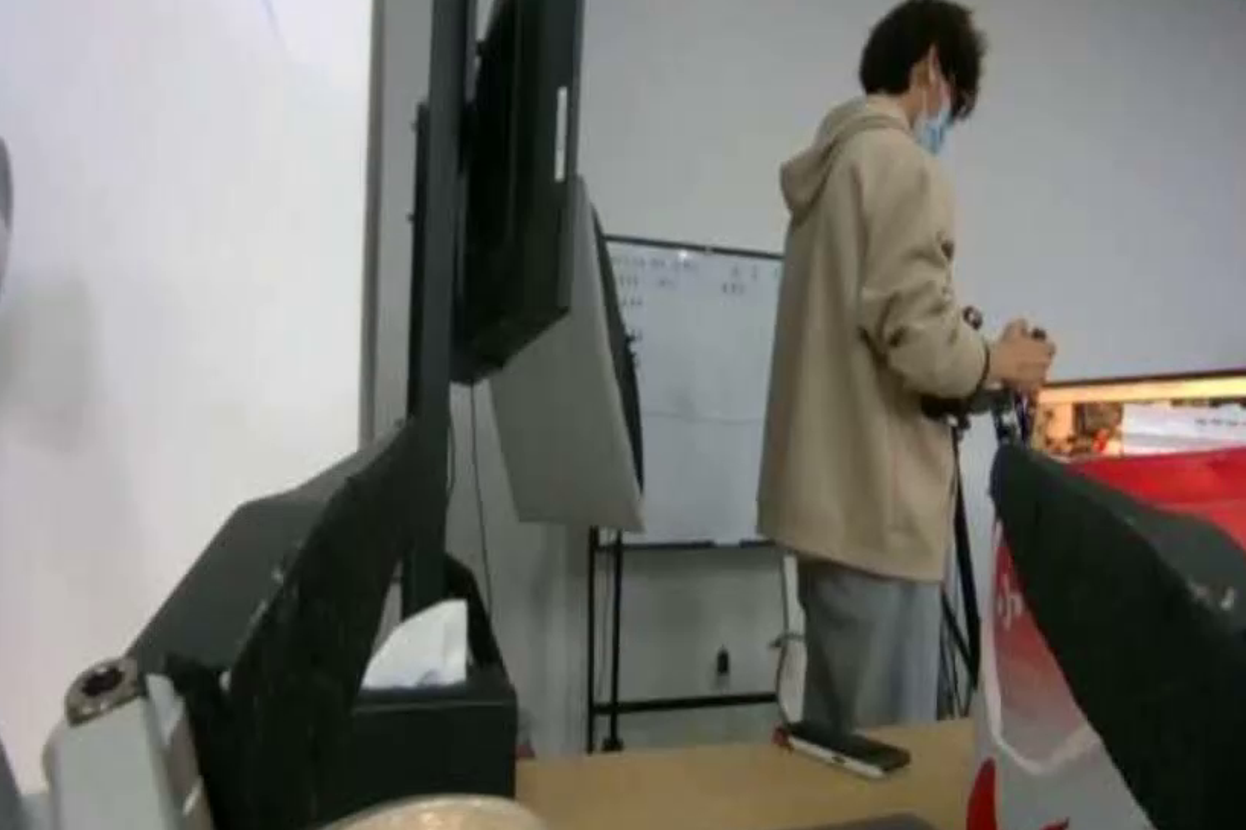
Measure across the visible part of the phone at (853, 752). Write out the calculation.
Real size: about 14.8 cm
Edge pixels: (784, 732), (900, 767)
Apparent size = sqrt((900 - 784)^2 + (767 - 732)^2) = 121 px
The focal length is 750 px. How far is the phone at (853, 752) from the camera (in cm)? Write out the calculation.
Distance from the camera = focal length * real size / apparent size = 750 * 14.8 / 121 = 91.7 cm
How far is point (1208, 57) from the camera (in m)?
4.157
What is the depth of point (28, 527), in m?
0.701
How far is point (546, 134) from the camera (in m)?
0.836
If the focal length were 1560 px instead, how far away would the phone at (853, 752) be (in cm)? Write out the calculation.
Distance from the camera = focal length * real size / apparent size = 1560 * 14.8 / 121 = 190.8 cm
